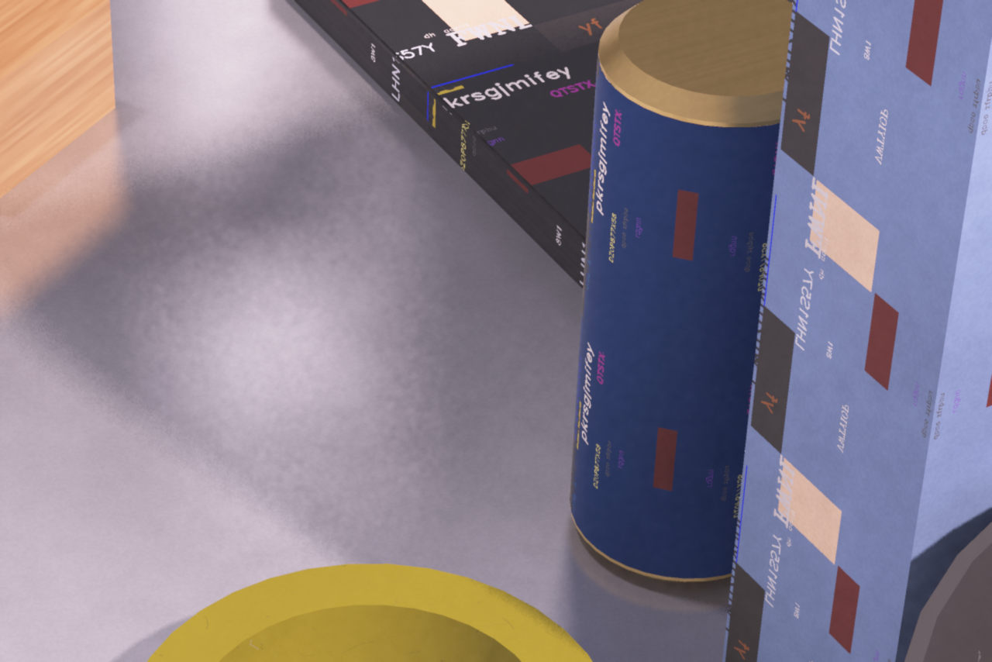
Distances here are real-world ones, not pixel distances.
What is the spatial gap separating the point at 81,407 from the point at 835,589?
235 millimetres

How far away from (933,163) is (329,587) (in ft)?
0.66

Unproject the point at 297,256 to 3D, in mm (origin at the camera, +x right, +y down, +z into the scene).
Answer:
(-53, -20, 795)

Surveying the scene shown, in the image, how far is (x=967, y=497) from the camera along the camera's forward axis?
1.814 ft

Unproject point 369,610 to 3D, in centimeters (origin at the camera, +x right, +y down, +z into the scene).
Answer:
(-2.8, 6.1, 65.1)

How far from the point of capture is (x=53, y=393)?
0.74m

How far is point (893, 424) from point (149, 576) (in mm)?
215

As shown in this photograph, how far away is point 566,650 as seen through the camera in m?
0.64

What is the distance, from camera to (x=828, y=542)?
1.894 feet

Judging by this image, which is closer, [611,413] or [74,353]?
[611,413]

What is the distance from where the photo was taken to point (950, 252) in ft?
1.69

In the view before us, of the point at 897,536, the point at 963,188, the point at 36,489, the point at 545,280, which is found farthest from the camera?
the point at 545,280

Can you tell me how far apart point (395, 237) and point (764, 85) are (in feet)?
0.67

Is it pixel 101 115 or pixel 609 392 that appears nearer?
pixel 609 392

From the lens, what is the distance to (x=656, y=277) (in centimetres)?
64.1

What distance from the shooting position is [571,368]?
76.0 cm

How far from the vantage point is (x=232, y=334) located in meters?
0.77

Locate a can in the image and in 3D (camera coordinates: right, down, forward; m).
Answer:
(675, 279), at (0.038, -0.011, 0.640)
